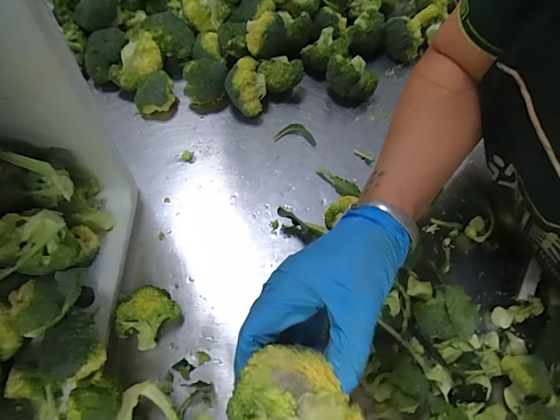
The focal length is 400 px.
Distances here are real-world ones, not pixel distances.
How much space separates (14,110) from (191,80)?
9.01 inches

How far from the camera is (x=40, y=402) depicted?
35.0 cm

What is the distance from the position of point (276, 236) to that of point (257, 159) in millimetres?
109

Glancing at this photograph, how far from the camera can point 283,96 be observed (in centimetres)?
55.9

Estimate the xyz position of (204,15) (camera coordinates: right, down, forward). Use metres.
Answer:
(-0.104, -0.267, 0.542)

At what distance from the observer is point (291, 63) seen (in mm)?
527

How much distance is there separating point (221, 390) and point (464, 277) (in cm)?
29.0

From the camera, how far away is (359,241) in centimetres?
25.1

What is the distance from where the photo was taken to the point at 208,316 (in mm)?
428

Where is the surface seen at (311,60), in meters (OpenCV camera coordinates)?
(0.045, -0.214, 0.564)

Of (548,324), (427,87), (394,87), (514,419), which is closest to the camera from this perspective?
(427,87)

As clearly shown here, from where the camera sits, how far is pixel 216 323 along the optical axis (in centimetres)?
42.4

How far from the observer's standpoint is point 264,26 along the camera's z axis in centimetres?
51.0

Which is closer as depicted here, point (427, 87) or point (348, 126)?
point (427, 87)

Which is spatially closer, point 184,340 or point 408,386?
point 408,386

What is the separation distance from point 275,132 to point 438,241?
0.816ft

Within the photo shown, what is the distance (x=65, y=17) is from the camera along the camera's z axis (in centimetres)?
55.1

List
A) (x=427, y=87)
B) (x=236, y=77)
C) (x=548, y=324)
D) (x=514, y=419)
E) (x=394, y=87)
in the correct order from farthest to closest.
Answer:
(x=394, y=87) > (x=236, y=77) > (x=548, y=324) > (x=514, y=419) > (x=427, y=87)

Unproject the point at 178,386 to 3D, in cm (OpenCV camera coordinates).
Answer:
(-9.9, 17.2, 39.7)

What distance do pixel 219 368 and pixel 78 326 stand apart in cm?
13.9

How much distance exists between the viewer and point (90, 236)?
0.403 m

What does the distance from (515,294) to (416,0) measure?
1.555 ft

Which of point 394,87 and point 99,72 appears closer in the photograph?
point 99,72
